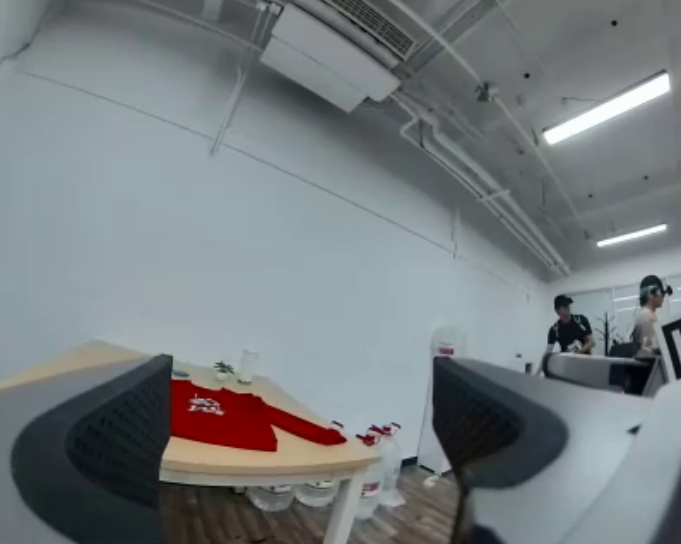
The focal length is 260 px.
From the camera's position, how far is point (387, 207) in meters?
2.276

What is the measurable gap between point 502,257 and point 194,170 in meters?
4.116

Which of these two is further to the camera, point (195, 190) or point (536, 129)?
point (536, 129)

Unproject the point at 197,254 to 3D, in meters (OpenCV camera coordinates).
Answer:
(-0.806, -0.088, 1.325)

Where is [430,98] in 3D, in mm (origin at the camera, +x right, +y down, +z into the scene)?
(821, -1470, 1909)

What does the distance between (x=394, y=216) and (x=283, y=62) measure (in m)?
1.579

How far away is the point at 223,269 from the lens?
55.34 inches

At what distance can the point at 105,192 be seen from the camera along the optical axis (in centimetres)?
102.2

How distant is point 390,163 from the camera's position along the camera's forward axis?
2.395 meters

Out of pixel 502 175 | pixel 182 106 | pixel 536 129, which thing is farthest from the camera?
pixel 502 175

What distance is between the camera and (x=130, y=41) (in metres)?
1.020

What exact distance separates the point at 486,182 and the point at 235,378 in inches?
108.41

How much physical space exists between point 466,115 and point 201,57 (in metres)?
2.703

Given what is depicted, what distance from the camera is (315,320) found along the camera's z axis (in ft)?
5.702

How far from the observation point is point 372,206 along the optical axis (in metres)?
2.163

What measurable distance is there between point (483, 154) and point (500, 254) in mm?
1552

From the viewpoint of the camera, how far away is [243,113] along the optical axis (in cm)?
154.8

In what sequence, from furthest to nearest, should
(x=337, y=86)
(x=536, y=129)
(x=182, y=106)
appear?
(x=536, y=129), (x=337, y=86), (x=182, y=106)

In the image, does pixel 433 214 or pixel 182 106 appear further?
pixel 433 214

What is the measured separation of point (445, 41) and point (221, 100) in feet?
5.271

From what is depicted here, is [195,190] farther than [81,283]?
Yes

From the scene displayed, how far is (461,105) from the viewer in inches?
91.74

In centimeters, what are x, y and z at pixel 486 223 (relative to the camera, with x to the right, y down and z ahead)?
(212.9, -65.6, 350.9)
